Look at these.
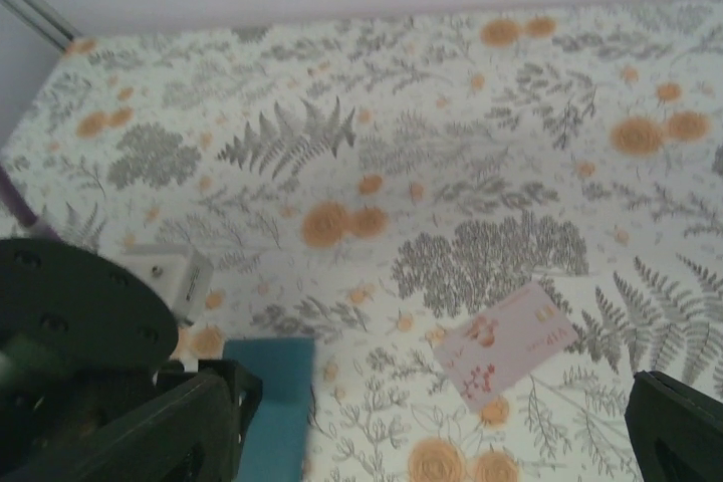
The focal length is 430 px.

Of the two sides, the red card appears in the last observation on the right.
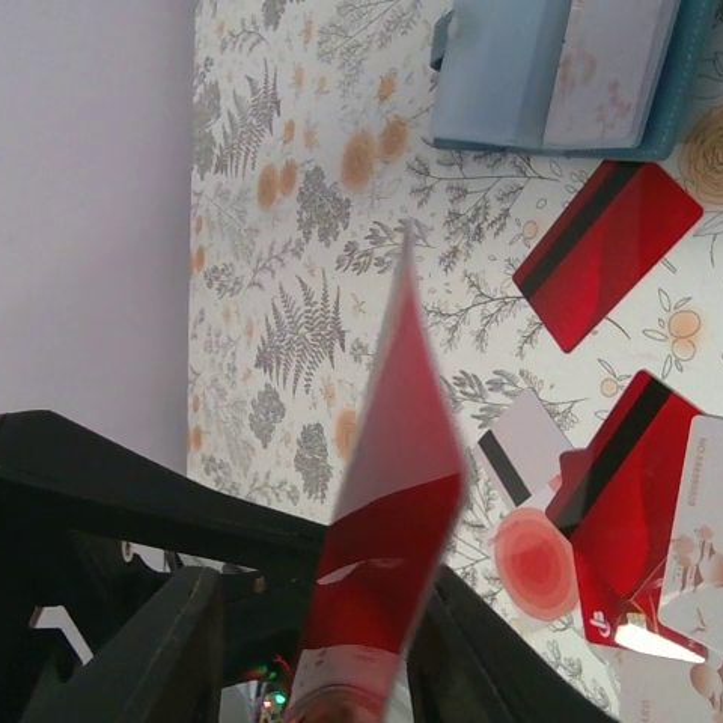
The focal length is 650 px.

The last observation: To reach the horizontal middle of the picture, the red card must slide left.
